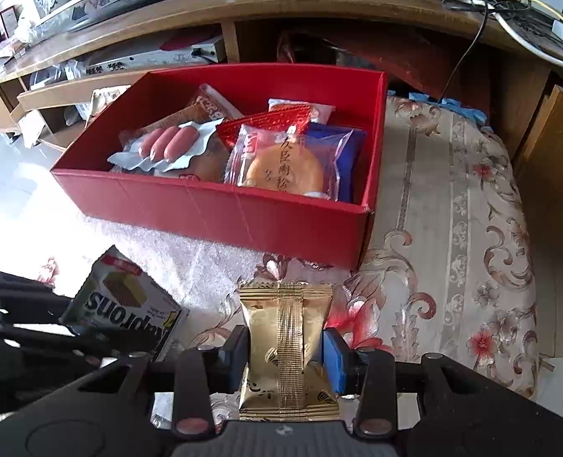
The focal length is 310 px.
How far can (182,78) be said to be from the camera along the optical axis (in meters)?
0.329

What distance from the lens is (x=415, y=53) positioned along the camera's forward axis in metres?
0.357

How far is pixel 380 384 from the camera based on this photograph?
7.0cm

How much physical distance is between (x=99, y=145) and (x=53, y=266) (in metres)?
0.134

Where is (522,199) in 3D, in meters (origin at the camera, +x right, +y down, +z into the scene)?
(0.324, -0.049, 0.330)

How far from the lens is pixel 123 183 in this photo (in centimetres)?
21.0

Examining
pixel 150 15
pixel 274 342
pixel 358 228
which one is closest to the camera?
pixel 274 342

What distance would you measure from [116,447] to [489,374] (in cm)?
21.8

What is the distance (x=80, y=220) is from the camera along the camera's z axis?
28.2 centimetres

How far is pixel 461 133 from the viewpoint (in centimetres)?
29.1

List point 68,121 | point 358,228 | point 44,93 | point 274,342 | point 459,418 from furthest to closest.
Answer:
point 68,121 > point 44,93 > point 358,228 > point 274,342 > point 459,418

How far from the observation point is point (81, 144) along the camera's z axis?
26.1 cm

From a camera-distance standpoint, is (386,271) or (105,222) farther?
(105,222)

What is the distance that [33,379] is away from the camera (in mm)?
80

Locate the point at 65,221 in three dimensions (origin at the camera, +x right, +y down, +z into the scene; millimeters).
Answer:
(-238, -14, 285)

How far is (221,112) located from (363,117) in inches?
6.03

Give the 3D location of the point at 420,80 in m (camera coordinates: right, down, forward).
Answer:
(0.181, -0.200, 0.352)

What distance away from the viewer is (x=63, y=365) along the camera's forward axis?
0.098 m

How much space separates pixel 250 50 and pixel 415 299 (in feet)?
1.241

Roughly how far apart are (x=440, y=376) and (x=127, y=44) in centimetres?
64.6

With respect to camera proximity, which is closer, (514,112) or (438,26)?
(438,26)

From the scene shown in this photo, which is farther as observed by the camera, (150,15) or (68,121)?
(68,121)

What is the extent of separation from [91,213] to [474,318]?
350 mm
